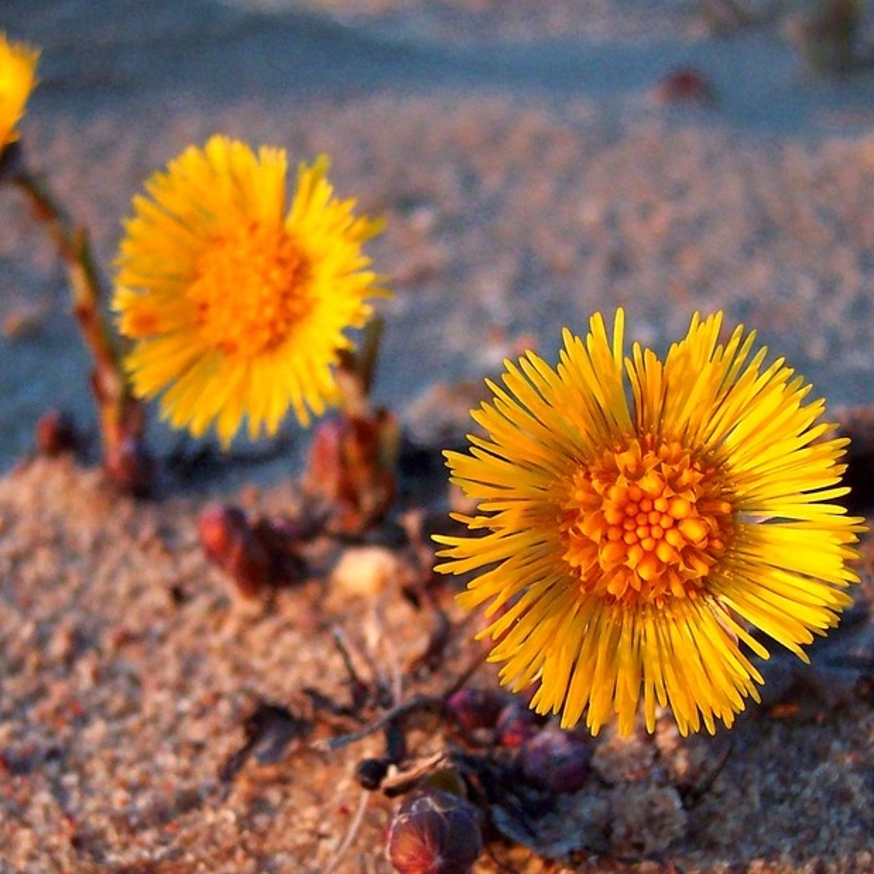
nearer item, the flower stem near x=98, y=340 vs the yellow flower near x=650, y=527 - The yellow flower
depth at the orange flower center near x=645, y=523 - 9.7 cm
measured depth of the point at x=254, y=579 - 12.8 cm
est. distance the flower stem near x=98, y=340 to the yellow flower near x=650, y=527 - 5.9 cm
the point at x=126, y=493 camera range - 14.0 cm
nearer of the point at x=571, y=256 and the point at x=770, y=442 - The point at x=770, y=442
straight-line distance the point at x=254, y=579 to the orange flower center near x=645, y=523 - 4.3 cm
